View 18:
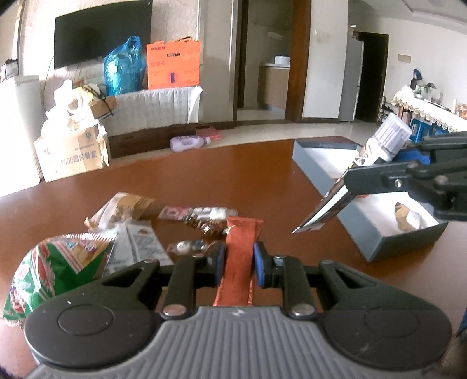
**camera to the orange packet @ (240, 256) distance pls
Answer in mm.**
146

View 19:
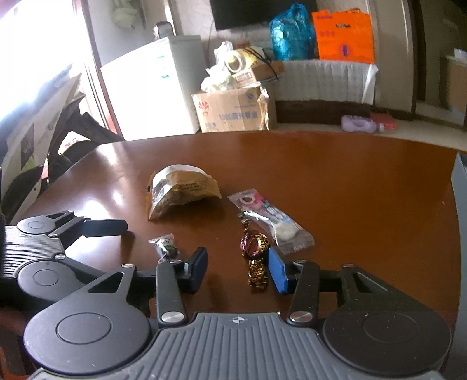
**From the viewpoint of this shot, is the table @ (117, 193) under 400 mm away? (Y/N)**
Y.

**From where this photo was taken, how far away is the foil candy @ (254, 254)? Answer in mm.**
158

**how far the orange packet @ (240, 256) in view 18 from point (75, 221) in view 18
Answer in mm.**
261

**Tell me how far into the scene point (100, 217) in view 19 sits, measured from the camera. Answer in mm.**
262

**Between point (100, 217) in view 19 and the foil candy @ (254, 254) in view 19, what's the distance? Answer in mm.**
231

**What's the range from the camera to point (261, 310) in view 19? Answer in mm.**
137

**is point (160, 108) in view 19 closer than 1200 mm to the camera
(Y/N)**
N.

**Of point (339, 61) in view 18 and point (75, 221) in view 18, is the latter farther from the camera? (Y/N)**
N.

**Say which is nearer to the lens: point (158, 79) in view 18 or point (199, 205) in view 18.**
point (199, 205) in view 18

